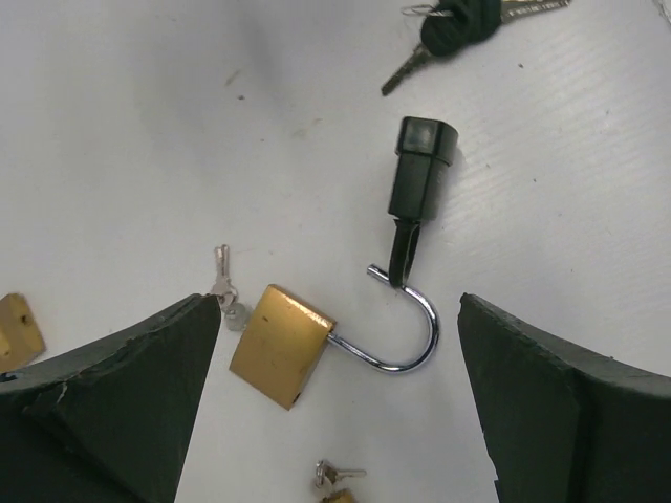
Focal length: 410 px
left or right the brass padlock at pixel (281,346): left
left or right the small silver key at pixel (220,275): left
